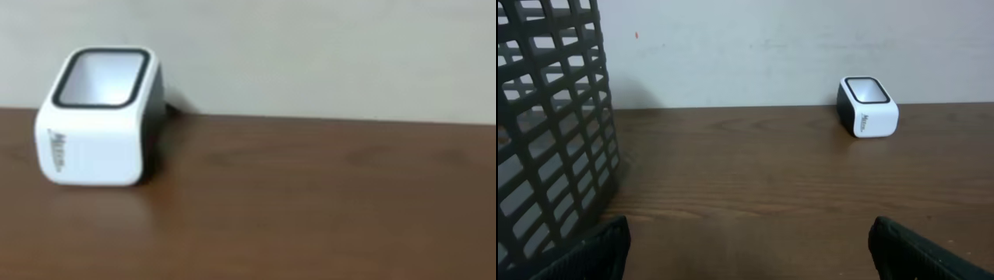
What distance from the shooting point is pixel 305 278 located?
37.6cm

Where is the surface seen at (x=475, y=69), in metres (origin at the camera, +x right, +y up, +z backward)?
(0.231, 0.072, -0.566)

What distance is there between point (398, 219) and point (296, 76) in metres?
0.22

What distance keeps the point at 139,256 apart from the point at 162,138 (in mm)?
200

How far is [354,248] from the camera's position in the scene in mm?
402

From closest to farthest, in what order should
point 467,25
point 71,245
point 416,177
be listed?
point 71,245 < point 416,177 < point 467,25

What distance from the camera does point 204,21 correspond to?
0.58 m

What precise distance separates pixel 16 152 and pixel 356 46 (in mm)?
344

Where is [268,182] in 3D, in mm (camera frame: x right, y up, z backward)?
(19, -37, -499)

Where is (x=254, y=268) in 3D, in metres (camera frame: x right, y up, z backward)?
(0.005, -0.089, -0.390)

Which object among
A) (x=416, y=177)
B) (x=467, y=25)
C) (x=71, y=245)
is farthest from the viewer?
(x=467, y=25)

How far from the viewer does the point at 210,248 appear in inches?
16.24

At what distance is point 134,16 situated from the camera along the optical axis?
0.59 meters

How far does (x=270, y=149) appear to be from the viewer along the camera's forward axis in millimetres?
557

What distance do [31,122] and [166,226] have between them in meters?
0.27

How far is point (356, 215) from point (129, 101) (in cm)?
21.1

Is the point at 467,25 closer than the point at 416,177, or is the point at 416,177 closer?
the point at 416,177

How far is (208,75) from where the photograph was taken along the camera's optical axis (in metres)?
0.61

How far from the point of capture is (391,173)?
0.50 m

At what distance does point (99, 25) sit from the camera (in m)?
0.60

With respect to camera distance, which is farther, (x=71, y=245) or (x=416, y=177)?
(x=416, y=177)

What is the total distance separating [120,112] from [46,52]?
0.18 meters

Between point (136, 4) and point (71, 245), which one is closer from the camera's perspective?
point (71, 245)
